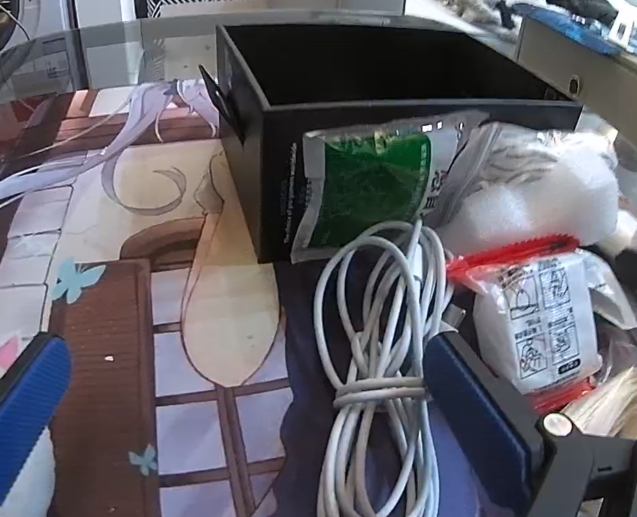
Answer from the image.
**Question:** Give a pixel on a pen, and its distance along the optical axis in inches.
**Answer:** I can't spot any pen.

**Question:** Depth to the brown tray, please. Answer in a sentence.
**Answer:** The camera can't see the brown tray from here.

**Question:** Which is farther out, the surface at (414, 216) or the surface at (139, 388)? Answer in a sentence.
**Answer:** Measured from the camera, the farther of the surface at (414, 216) and the surface at (139, 388) is the surface at (414, 216).

